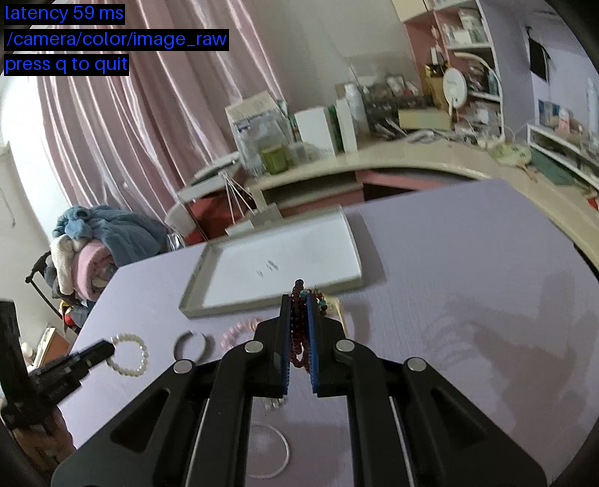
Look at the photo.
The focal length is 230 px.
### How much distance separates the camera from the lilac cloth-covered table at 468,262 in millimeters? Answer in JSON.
{"estimate_mm": 269}

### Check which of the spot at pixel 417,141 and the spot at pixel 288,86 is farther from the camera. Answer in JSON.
{"estimate": "spot at pixel 288,86"}

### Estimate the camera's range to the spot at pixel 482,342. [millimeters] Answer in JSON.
{"estimate_mm": 180}

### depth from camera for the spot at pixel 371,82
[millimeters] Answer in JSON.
{"estimate_mm": 785}

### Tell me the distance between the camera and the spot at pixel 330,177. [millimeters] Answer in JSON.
{"estimate_mm": 839}

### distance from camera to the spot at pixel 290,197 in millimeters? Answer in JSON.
{"estimate_mm": 831}

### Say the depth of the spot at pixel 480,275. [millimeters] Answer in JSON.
{"estimate_mm": 245}

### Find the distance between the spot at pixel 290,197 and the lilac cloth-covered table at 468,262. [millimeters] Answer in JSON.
{"estimate_mm": 656}

